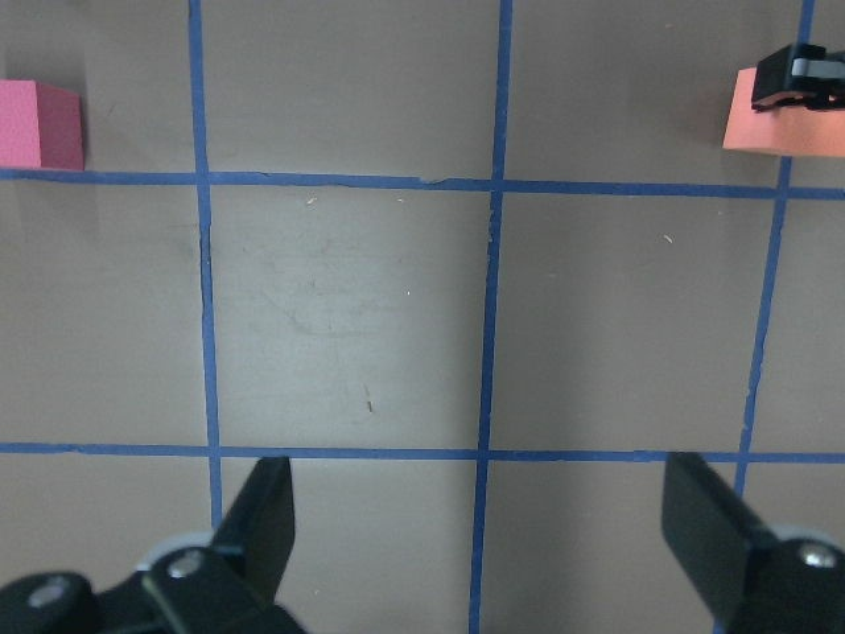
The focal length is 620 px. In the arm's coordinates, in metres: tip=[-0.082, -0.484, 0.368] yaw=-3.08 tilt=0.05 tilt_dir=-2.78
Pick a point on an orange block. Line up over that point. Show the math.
Orange block: at (796, 131)
Spot straight below the gripper: (435, 278)
Offset right in the image: about 0.258 m
Offset up in the image: about 0.108 m
Image right, in the arm's axes = (cos(yaw), sin(yaw)) = (cos(-3.08), sin(-3.08)) = (-0.998, -0.062)
Image up, in the arm's axes = (-sin(yaw), cos(yaw)) = (0.062, -0.998)
Move = offset right * image right + offset up * image up = 0.258 * (-0.998, -0.062) + 0.108 * (0.062, -0.998) = (-0.251, -0.124) m
Target = tip + move = (-0.082, -0.484) + (-0.251, -0.124) = (-0.333, -0.608) m
Length of the move = sqrt((-0.251)^2 + (-0.124)^2) = 0.280 m
Lined up to begin with (within 0.02 m)? 0.280 >= 0.02, so no
